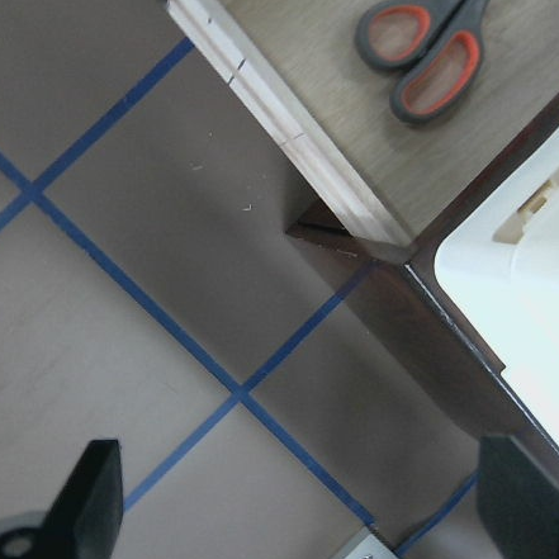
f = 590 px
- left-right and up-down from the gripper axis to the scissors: right by 9.1 centimetres / up by 18.2 centimetres
